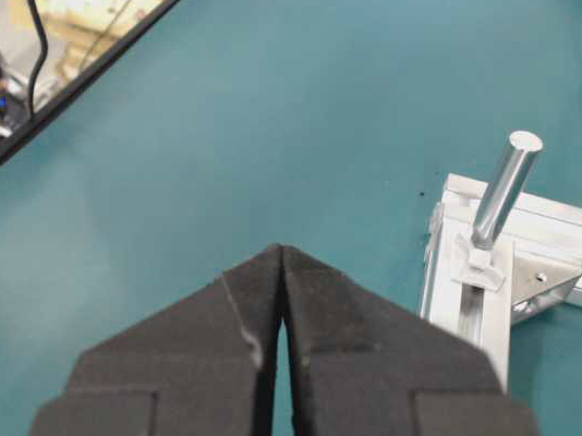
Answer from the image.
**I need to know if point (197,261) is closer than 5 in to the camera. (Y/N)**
N

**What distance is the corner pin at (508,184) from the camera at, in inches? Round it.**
10 in

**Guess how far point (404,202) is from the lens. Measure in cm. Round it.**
34 cm

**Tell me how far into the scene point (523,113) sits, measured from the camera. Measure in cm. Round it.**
40 cm

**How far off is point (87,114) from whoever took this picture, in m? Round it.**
0.35 m

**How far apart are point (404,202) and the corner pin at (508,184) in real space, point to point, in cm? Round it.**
10 cm

